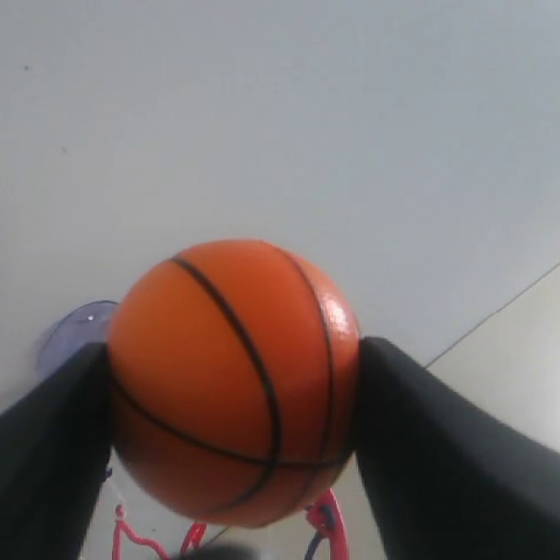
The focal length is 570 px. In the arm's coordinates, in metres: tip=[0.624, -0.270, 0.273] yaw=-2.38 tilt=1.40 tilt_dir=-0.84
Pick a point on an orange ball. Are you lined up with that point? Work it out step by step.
Orange ball: at (232, 379)
Going straight down, the gripper lands at: (241, 407)
Gap right in the image ~ -0.005 m
Gap up in the image ~ -0.009 m (measured parallel to the ground, though from here the point appears above the landing spot)
Image right, in the arm's axes = (cos(yaw), sin(yaw)) = (cos(-2.38), sin(-2.38)) = (-0.724, -0.690)
Image up, in the arm's axes = (-sin(yaw), cos(yaw)) = (0.690, -0.724)
Move = gap right * image right + gap up * image up = -0.005 * (-0.724, -0.690) + (-0.009) * (0.690, -0.724) = (-0.003, 0.010) m
New position = tip + move = (0.624, -0.270) + (-0.003, 0.010) = (0.621, -0.260) m
Distance to move = sqrt((-0.003)**2 + 0.010**2) = 0.010 m
Lined up (within 0.02 m)? 0.010 < 0.02, so yes
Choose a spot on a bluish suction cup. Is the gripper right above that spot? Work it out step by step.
Bluish suction cup: at (70, 340)
Going straight down, the gripper lands at: (241, 407)
Gap right in the image ~ -0.051 m
Gap up in the image ~ 0.077 m
Image right, in the arm's axes = (cos(yaw), sin(yaw)) = (cos(-2.38), sin(-2.38)) = (-0.724, -0.690)
Image up, in the arm's axes = (-sin(yaw), cos(yaw)) = (0.690, -0.724)
Move = gap right * image right + gap up * image up = -0.051 * (-0.724, -0.690) + 0.077 * (0.690, -0.724) = (0.090, -0.021) m
New position = tip + move = (0.624, -0.270) + (0.090, -0.021) = (0.714, -0.291) m
Distance to move = sqrt(0.090**2 + (-0.021)**2) = 0.092 m
Lined up (within 0.02 m)? 0.092 >= 0.02, so no
